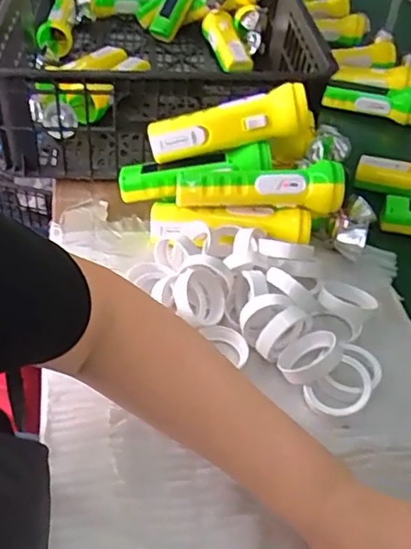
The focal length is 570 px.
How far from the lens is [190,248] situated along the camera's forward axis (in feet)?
1.733

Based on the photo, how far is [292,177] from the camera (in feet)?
1.813

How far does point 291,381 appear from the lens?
48.0 centimetres

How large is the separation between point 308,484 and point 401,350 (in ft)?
0.754

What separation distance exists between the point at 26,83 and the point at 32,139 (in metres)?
0.071

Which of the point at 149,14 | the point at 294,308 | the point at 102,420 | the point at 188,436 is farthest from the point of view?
the point at 149,14

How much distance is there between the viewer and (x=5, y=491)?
0.759ft

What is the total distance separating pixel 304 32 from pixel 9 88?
0.343 m

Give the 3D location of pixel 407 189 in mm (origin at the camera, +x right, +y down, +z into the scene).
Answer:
(228, -95, 677)

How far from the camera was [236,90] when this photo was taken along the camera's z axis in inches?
23.26

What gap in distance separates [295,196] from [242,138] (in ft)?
0.261

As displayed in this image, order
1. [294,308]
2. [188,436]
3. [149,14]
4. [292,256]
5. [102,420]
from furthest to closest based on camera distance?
[149,14] → [292,256] → [294,308] → [102,420] → [188,436]

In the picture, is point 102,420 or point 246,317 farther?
point 246,317

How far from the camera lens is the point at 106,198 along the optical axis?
636 mm

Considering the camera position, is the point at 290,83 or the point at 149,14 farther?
the point at 149,14

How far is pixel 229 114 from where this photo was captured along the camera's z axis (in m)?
0.571

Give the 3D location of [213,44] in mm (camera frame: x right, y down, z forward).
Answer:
(10, -334, 856)

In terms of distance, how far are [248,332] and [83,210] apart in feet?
0.775

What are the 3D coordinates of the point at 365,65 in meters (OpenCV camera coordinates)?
(0.226, -0.297, 0.861)

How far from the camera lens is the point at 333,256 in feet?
1.987

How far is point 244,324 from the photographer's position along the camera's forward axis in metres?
0.498

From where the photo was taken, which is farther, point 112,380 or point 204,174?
point 204,174

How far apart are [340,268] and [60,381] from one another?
30.2 centimetres
